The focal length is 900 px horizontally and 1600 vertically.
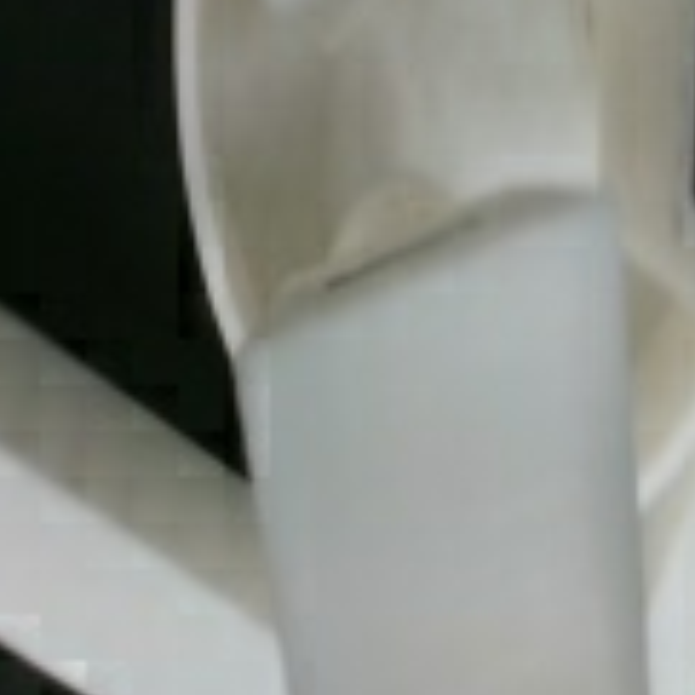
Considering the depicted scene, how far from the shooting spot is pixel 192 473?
0.17 meters

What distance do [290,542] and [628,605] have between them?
0.03 meters

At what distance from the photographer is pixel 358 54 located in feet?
0.53

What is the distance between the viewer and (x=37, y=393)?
0.16 metres

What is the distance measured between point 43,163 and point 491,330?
113 millimetres

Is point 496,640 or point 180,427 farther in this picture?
point 180,427

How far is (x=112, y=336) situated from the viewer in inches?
6.93

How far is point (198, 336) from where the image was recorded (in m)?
0.18

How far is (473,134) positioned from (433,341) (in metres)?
0.09

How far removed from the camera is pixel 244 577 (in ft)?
0.53

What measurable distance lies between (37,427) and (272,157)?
4.9 cm

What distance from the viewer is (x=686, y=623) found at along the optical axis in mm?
164

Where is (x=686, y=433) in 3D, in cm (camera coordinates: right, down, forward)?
(5.8, 0.8, 15.8)

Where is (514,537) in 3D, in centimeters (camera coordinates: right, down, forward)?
(1.6, 1.0, 8.5)

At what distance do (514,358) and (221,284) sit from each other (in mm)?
74

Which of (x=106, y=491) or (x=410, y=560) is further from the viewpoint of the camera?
(x=106, y=491)

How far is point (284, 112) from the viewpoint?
0.521 feet

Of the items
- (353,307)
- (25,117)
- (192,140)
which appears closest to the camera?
(353,307)

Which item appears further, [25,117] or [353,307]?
[25,117]

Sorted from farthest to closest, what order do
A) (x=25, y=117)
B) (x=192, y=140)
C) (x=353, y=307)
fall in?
(x=25, y=117)
(x=192, y=140)
(x=353, y=307)

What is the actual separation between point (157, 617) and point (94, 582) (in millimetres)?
11

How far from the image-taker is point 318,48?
0.16m

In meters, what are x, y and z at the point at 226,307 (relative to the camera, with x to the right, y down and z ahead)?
(-0.020, -0.004, 0.147)
